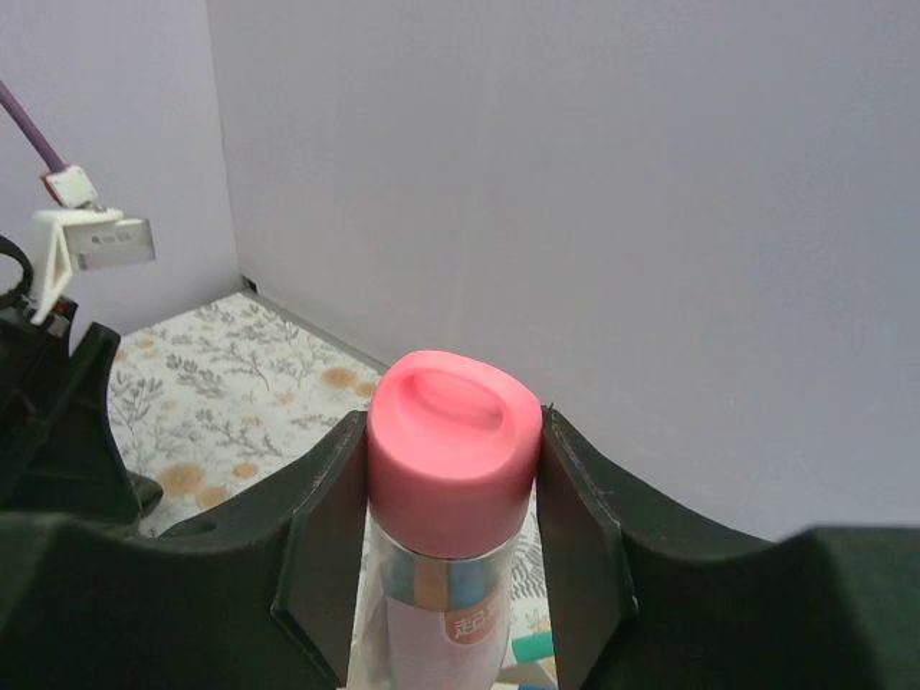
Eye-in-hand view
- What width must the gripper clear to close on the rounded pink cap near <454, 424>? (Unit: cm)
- Somewhere near 3.6cm.
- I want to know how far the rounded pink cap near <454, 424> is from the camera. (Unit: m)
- Somewhere near 0.127m.
